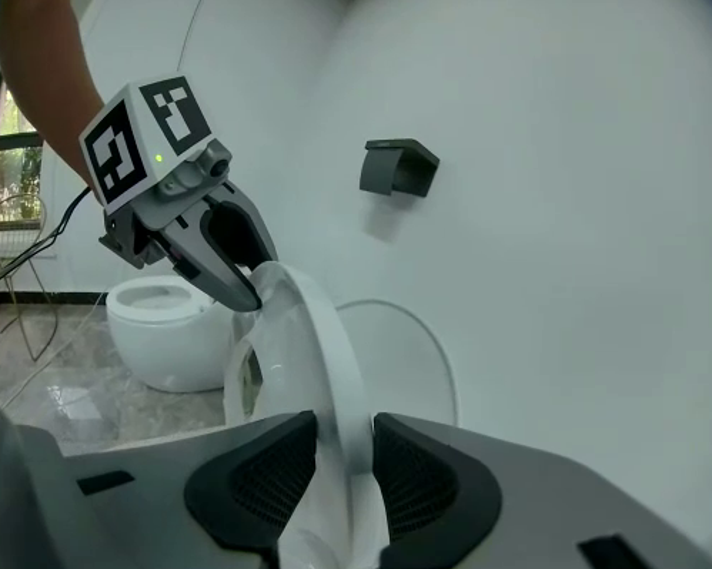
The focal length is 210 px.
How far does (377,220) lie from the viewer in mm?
626

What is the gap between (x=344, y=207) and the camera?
75.8 cm

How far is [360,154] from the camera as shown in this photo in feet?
2.349

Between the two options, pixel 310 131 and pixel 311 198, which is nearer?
pixel 311 198

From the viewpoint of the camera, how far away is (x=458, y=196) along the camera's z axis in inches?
17.30

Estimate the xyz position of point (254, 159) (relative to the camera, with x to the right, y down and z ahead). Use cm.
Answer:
(-62.9, -81.4, 121.0)

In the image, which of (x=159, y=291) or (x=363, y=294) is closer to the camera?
(x=363, y=294)

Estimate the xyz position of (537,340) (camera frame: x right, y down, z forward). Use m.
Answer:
(0.311, 0.086, 0.300)

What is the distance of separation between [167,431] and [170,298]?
22.72 inches

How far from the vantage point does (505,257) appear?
35.9cm

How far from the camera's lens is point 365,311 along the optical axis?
0.843 feet

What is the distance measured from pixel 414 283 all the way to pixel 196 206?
46.0cm

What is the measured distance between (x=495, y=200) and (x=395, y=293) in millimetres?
311

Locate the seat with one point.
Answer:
[317,355]

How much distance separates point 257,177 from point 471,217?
134.5 centimetres

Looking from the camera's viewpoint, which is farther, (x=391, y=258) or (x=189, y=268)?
(x=391, y=258)

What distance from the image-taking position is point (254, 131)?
113.5cm

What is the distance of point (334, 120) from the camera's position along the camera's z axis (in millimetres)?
880
